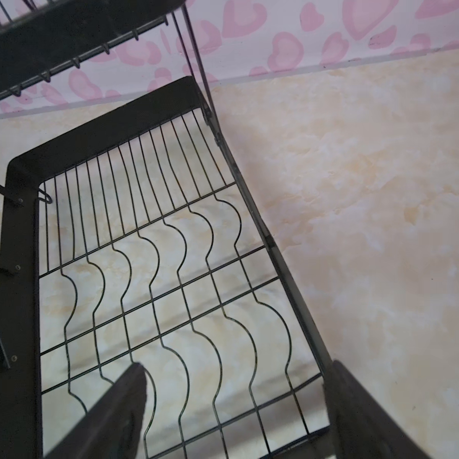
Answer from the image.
Measured at the fingertips, my distance to the dish rack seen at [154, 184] is 12.2in.
